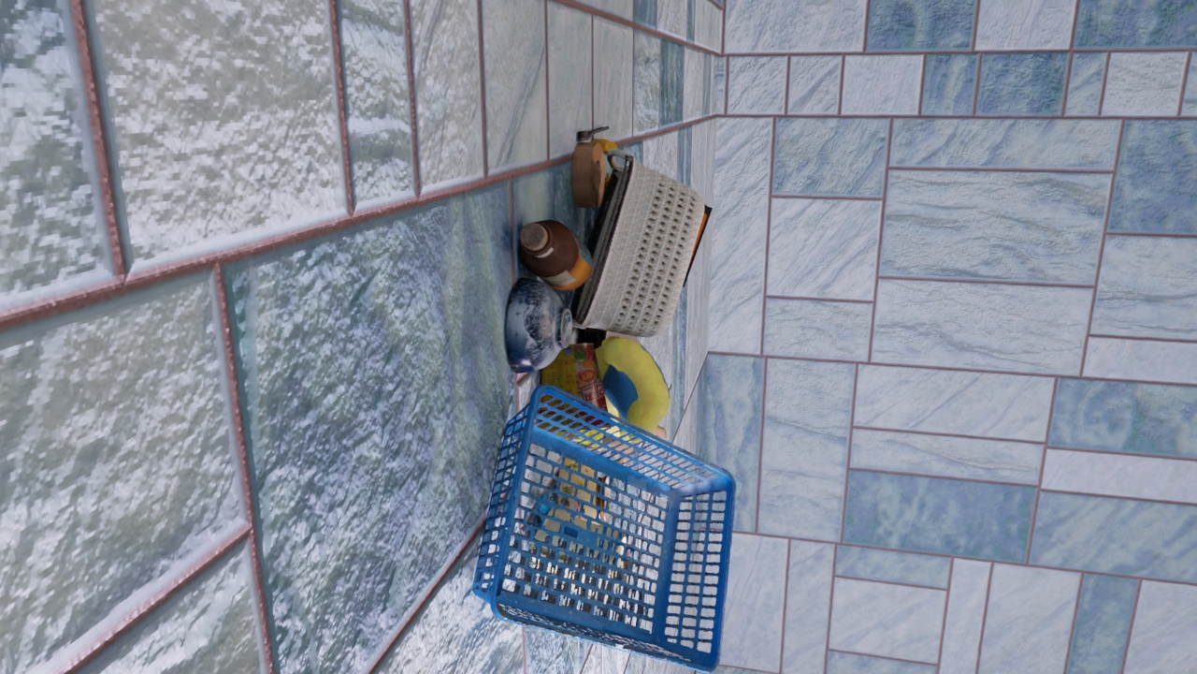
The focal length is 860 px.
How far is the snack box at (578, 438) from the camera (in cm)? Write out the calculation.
Opposite edges: (555, 433), (597, 449)
Real size ~ 6.7 cm
Apparent size = sqrt((597 - 555)**2 + (449 - 433)**2) = 45 px
Distance from the camera = focal length * real size / apparent size = 860 * 6.7 / 45 = 128.0 cm
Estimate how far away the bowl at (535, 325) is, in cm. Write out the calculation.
Opposite edges: (533, 278), (533, 372)
Real size ~ 11.2 cm
Apparent size = 372 - 278 = 94 px
Distance from the camera = focal length * real size / apparent size = 860 * 11.2 / 94 = 102.5 cm
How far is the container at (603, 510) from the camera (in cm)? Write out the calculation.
Opposite edges: (490, 494), (730, 555)
Real size ~ 29.6 cm
Apparent size = sqrt((730 - 490)**2 + (555 - 494)**2) = 248 px
Distance from the camera = focal length * real size / apparent size = 860 * 29.6 / 248 = 102.6 cm
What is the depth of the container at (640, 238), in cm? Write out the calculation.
Opposite edges: (665, 174), (618, 333)
Real size ~ 22.7 cm
Apparent size = sqrt((665 - 618)**2 + (333 - 174)**2) = 166 px
Distance from the camera = focal length * real size / apparent size = 860 * 22.7 / 166 = 117.6 cm
